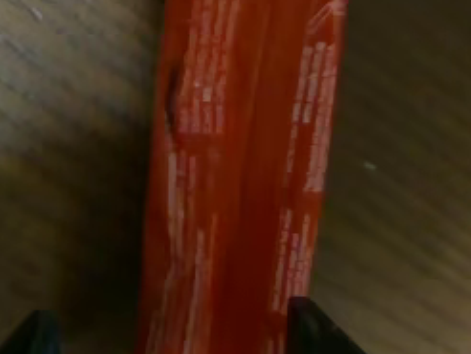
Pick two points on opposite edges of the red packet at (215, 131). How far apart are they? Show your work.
True size ≈ 2.7 cm
Edge pixels: (153, 124), (328, 144)
Size in pixels = √((328 − 153)² + (144 − 124)²) = 176 px
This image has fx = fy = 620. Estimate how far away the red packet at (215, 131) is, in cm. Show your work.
Distance from the camera = focal length × true size ÷ size in pixels = 620 × 2.7 ÷ 176 = 9.5 cm
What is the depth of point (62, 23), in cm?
9.4
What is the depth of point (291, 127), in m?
0.090
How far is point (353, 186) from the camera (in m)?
0.108
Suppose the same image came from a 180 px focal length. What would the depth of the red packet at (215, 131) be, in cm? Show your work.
Distance from the camera = focal length × true size ÷ size in pixels = 180 × 2.7 ÷ 176 = 2.8 cm
